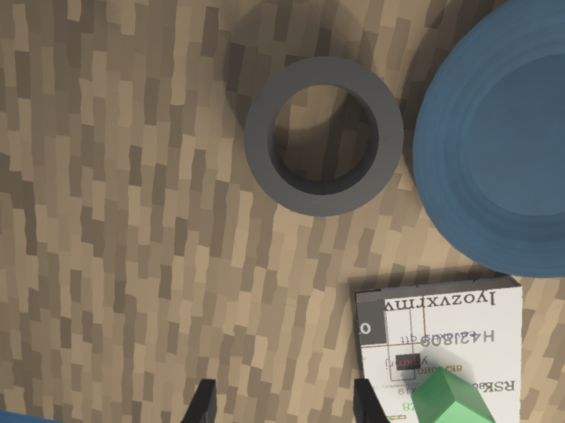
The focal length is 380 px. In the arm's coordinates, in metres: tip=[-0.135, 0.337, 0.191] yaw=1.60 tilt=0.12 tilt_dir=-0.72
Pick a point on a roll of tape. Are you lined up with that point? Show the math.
Roll of tape: at (347, 185)
Going straight down, the gripper lands at: (300, 242)
Error right in the picture ≈ 0.035 m
Error up in the picture ≈ 0.061 m
Picture right, in the arm's axes = (cos(yaw), sin(yaw)) = (cos(1.60), sin(1.60)) = (-0.029, 1.000)
Picture up, in the arm's axes = (-sin(yaw), cos(yaw)) = (-1.000, -0.029)
Move = error right × picture right + error up × picture up = 0.035 × (-0.029, 1.000) + 0.061 × (-1.000, -0.029) = (-0.062, 0.033) m
New position = tip + move = (-0.135, 0.337) + (-0.062, 0.033) = (-0.197, 0.370) m
Length of the move = √((-0.062)² + 0.033²) = 0.070 m
Lined up (within 0.02 m)? 0.070 ≥ 0.02, so no
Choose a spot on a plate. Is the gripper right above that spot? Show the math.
Plate: at (499, 142)
Going straight down, the gripper lands at: (300, 242)
Error right in the picture ≈ 0.152 m
Error up in the picture ≈ 0.090 m
Picture right, in the arm's axes = (cos(yaw), sin(yaw)) = (cos(1.60), sin(1.60)) = (-0.029, 1.000)
Picture up, in the arm's axes = (-sin(yaw), cos(yaw)) = (-1.000, -0.029)
Move = error right × picture right + error up × picture up = 0.152 × (-0.029, 1.000) + 0.090 × (-1.000, -0.029) = (-0.094, 0.149) m
New position = tip + move = (-0.135, 0.337) + (-0.094, 0.149) = (-0.229, 0.486) m
Length of the move = √((-0.094)² + 0.149²) = 0.176 m
Lined up (within 0.02 m)? 0.176 ≥ 0.02, so no
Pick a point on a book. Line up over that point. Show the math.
Book: at (445, 338)
Going straight down, the gripper lands at: (300, 242)
Error right in the picture ≈ 0.126 m
Error up in the picture ≈ -0.076 m
Picture right, in the arm's axes = (cos(yaw), sin(yaw)) = (cos(1.60), sin(1.60)) = (-0.029, 1.000)
Picture up, in the arm's axes = (-sin(yaw), cos(yaw)) = (-1.000, -0.029)
Move = error right × picture right + error up × picture up = 0.126 × (-0.029, 1.000) + (-0.076) × (-1.000, -0.029) = (0.072, 0.128) m
New position = tip + move = (-0.135, 0.337) + (0.072, 0.128) = (-0.063, 0.465) m
Length of the move = √(0.072² + 0.128²) = 0.147 m
Lined up already (within 0.02 m)? 0.147 ≥ 0.02, so no
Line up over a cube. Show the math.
Cube: at (449, 400)
Going straight down, the gripper lands at: (300, 242)
Error right in the picture ≈ 0.121 m
Error up in the picture ≈ -0.108 m
Picture right, in the arm's axes = (cos(yaw), sin(yaw)) = (cos(1.60), sin(1.60)) = (-0.029, 1.000)
Picture up, in the arm's axes = (-sin(yaw), cos(yaw)) = (-1.000, -0.029)
Move = error right × picture right + error up × picture up = 0.121 × (-0.029, 1.000) + (-0.108) × (-1.000, -0.029) = (0.104, 0.124) m
New position = tip + move = (-0.135, 0.337) + (0.104, 0.124) = (-0.031, 0.461) m
Length of the move = √(0.104² + 0.124²) = 0.162 m
Lined up already (within 0.02 m)? 0.162 ≥ 0.02, so no
